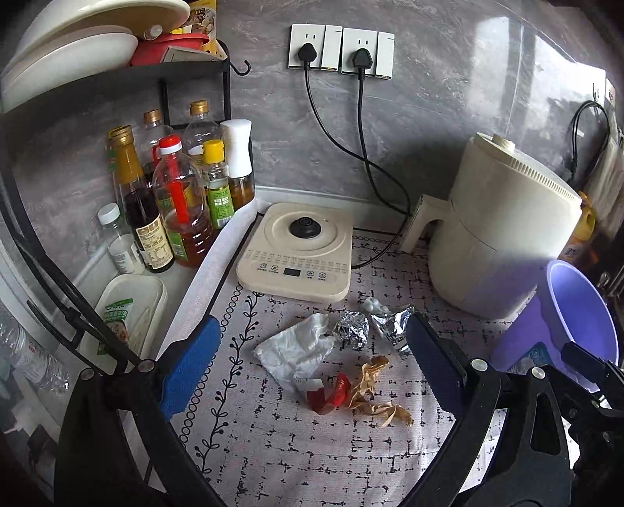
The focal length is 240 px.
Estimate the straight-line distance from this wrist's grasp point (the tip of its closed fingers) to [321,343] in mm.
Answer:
172

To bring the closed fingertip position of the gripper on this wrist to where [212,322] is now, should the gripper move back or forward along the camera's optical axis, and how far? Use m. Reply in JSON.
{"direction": "back", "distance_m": 0.027}

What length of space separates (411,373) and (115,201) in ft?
1.73

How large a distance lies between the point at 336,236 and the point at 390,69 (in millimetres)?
316

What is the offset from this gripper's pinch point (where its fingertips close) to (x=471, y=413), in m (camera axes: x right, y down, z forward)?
(0.045, 0.012, -0.086)

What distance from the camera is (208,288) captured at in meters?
0.34

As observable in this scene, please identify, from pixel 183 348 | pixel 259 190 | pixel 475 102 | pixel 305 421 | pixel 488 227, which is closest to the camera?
pixel 183 348

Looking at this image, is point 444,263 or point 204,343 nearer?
point 204,343

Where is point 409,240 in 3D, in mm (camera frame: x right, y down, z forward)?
(169, -17, 394)

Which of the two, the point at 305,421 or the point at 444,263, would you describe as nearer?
the point at 305,421

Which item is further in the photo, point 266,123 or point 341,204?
point 341,204

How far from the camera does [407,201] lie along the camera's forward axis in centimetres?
46.2

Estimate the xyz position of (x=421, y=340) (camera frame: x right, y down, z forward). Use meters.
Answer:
(0.049, 0.041, 0.094)

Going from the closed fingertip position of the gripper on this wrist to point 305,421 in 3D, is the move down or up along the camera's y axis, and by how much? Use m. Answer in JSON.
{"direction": "down", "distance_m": 0.156}

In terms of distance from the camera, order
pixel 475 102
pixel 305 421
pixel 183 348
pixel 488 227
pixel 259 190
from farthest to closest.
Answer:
1. pixel 259 190
2. pixel 475 102
3. pixel 488 227
4. pixel 305 421
5. pixel 183 348

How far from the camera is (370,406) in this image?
0.23 meters

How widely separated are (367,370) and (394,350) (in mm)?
62

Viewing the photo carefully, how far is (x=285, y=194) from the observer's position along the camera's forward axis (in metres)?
0.49

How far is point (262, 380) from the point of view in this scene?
25.3 centimetres

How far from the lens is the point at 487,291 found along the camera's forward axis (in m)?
0.29

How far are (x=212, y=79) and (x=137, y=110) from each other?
0.18 m

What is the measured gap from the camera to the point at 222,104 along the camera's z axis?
0.37m

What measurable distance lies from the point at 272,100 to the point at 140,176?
0.865 feet

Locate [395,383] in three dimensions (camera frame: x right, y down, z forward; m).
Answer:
(0.105, 0.167, 0.254)

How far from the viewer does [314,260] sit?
0.37 metres

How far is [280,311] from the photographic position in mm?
332

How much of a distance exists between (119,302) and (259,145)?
38.1 cm
